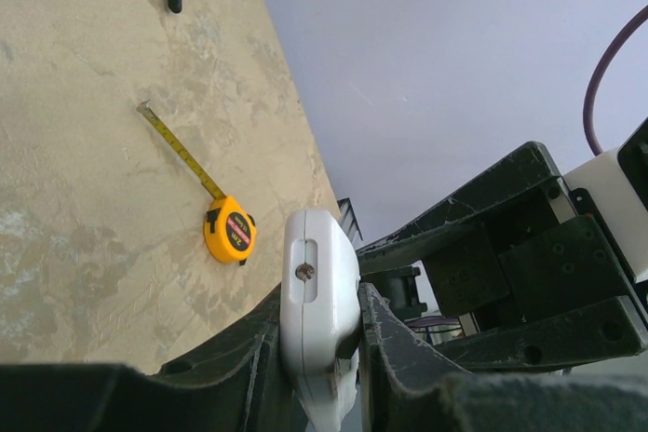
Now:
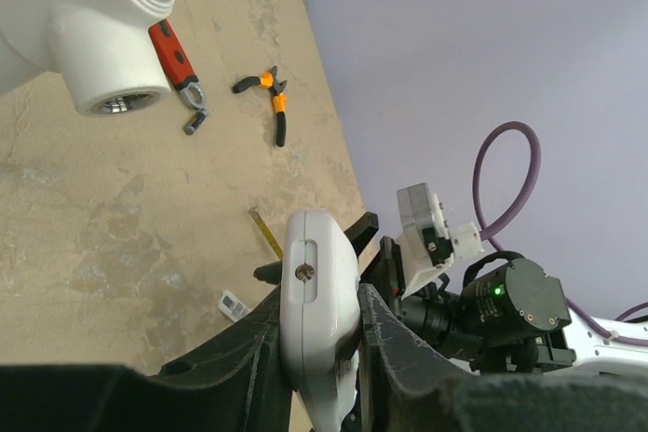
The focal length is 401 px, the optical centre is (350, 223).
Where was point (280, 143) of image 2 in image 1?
[175, 8]
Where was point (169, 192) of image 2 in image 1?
out of view
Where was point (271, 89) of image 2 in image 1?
out of view
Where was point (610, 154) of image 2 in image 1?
[585, 23]
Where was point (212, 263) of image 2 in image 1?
[85, 190]
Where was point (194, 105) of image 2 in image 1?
out of view
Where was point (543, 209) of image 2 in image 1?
[506, 94]
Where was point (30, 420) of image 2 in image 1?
on the gripper
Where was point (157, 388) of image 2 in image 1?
on the gripper
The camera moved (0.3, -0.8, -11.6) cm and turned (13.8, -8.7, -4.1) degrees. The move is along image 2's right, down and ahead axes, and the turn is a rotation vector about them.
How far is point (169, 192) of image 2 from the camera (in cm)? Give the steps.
In image 1: out of view, so can't triangulate
Depth ≈ 38.1 cm
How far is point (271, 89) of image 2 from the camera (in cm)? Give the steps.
In image 1: out of view, so can't triangulate
Depth ≈ 59.5 cm
